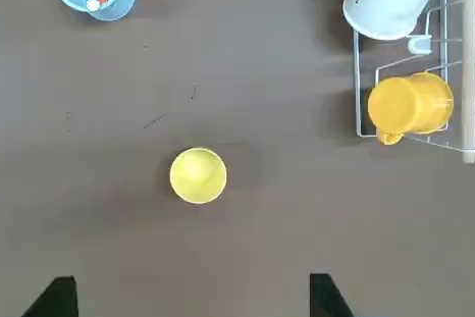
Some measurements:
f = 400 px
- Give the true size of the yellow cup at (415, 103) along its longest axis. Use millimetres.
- ~97 millimetres.
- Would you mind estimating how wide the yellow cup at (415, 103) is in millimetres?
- ~68 millimetres.
